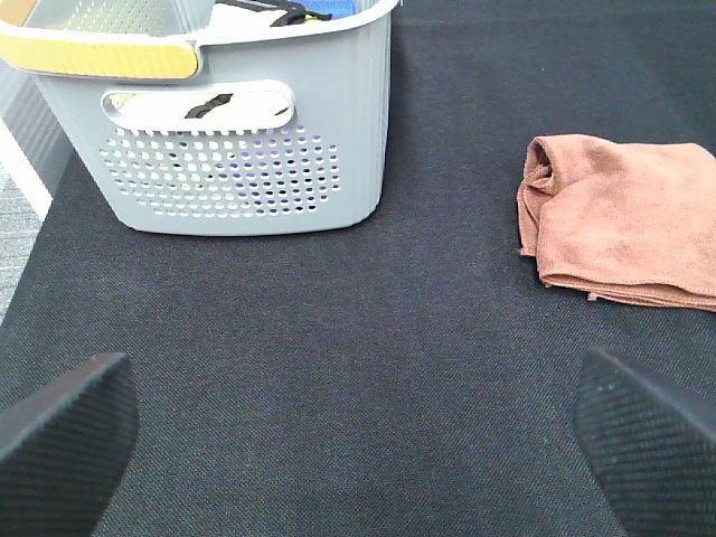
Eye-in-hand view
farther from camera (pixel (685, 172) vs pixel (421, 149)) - pixel (421, 149)
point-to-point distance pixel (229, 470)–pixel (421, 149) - 30 cm
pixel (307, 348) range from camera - 37 cm
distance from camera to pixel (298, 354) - 37 cm
